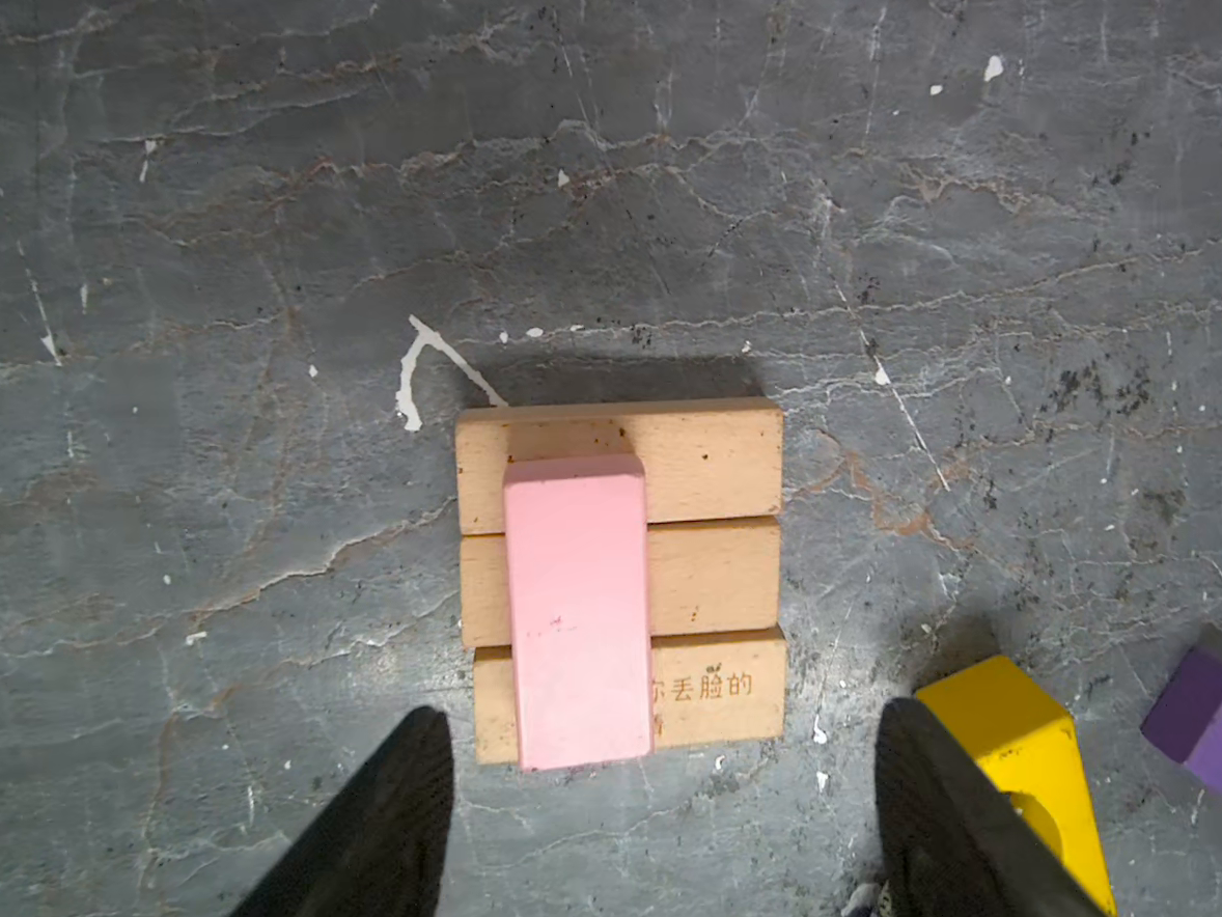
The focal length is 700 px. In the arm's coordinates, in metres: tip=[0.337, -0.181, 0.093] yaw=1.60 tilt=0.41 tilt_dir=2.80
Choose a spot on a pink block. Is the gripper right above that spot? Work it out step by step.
Pink block: pixel (578, 618)
Where the gripper would land: (618, 591)
Gap right in the image ≈ -0.008 m
Gap up in the image ≈ -0.006 m
Image right, in the arm's axes = (cos(yaw), sin(yaw)) = (cos(1.60), sin(1.60)) = (-0.029, 1.000)
Image up, in the arm's axes = (-sin(yaw), cos(yaw)) = (-1.000, -0.029)
Move = gap right · image right + gap up · image up = -0.008 · (-0.029, 1.000) + (-0.006) · (-1.000, -0.029) = (0.006, -0.008) m
Goal = tip + move = (0.337, -0.181) + (0.006, -0.008) = (0.343, -0.189) m
Length of the move = √(0.006² + (-0.008)²) = 0.010 m
Lined up (within 0.02 m)? 0.010 < 0.02, so yes
